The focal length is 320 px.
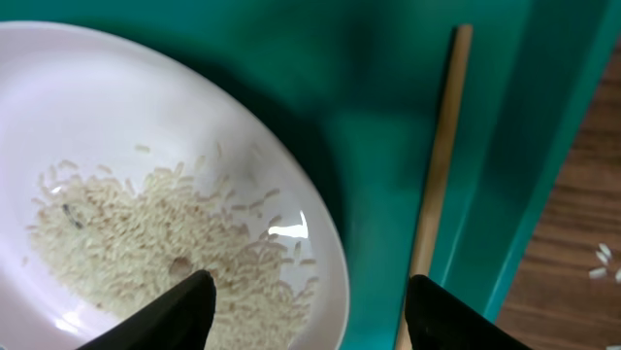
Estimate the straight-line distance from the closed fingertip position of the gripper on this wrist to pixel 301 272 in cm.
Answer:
3.7

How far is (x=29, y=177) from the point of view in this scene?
0.422 ft

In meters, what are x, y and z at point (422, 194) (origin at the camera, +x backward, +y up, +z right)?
(-0.116, -0.007, 0.041)

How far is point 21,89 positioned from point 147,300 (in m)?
0.097

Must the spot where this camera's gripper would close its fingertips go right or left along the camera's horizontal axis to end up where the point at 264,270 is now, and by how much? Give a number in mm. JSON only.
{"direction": "left", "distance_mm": 19}

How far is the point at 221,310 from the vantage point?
0.459ft

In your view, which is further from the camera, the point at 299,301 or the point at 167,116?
the point at 299,301

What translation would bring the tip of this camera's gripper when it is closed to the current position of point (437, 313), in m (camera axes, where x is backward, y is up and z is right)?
(0.021, 0.001, 0.031)

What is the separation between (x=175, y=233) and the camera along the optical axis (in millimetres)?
127

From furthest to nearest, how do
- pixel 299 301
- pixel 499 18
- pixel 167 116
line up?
pixel 299 301, pixel 167 116, pixel 499 18

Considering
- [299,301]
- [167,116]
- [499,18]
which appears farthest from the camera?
[299,301]

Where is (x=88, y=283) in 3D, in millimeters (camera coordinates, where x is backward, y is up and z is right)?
(-147, -51, -105)

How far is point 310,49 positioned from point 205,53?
0.036 m

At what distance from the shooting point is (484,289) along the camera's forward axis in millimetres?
116

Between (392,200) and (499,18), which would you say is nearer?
(499,18)

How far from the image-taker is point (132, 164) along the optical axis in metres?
0.116

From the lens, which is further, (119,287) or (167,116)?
(119,287)

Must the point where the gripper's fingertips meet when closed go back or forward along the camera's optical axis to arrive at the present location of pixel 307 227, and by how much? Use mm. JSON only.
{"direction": "forward", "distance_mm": 26}

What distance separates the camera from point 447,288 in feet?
0.426

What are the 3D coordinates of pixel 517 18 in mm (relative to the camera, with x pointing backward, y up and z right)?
(-89, 45, 59)

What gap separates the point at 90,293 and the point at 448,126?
0.570 ft

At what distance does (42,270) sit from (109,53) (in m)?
0.118

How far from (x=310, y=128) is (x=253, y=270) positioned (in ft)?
0.211

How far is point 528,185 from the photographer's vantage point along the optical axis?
9.8 centimetres

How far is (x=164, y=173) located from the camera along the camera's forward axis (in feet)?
0.382

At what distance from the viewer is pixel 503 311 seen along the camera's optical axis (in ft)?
0.454

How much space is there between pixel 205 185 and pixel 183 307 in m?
0.053
